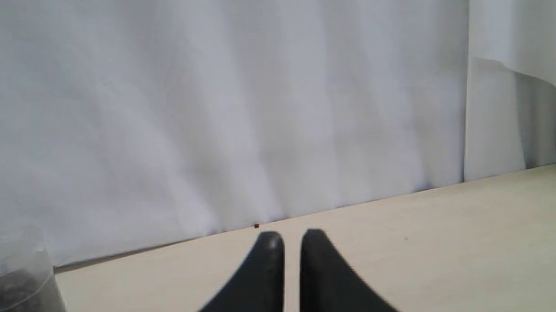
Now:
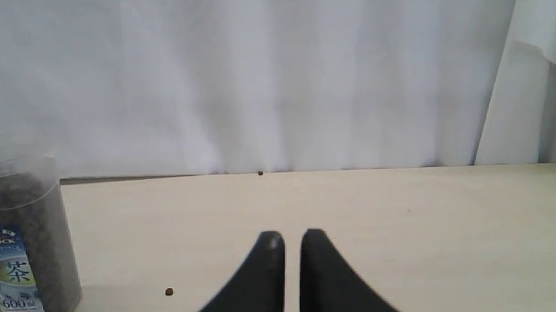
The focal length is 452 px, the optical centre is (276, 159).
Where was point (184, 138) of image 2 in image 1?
[176, 204]
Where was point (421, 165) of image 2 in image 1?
[412, 191]
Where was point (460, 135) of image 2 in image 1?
[444, 155]
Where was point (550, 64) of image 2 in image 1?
[516, 74]
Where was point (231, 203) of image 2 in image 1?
[231, 261]
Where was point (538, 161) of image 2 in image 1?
[526, 166]
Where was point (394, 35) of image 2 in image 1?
[360, 72]
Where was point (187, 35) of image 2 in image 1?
[164, 106]
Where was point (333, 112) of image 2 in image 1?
[316, 154]
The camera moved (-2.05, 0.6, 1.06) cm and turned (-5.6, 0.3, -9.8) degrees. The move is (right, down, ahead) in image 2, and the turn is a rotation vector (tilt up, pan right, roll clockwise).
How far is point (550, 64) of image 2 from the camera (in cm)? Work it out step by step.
Match in image 1: (516, 74)
Lens distortion: small
Without the rotation = (516, 74) rotated by (5.6, -0.3, 9.8) degrees = (532, 71)
Shift in x = 532 - 550 = -18 px
Pixels from centre = 532 - 276 = 256 px
Depth = (focal length · move right - pixels from centre · move ahead) / shift = (452 · (-2.05) - 256 · 1.06) / (-18) = (-926.6 - 271.36) / (-18) = -1197.96 / (-18) = 66.6 cm
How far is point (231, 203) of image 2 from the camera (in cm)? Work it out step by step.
Match in image 1: (231, 261)
Lens distortion: small
Without the rotation = (231, 261) rotated by (5.6, -0.3, 9.8) degrees = (217, 207)
Shift in x = 217 - 231 = -14 px
Pixels from centre = 217 - 276 = -59 px
Depth = (focal length · move right - pixels from centre · move ahead) / shift = (452 · (-2.05) - (-59) · 1.06) / (-14) = (-926.6 - (-62.54)) / (-14) = -864.06 / (-14) = 61.7 cm
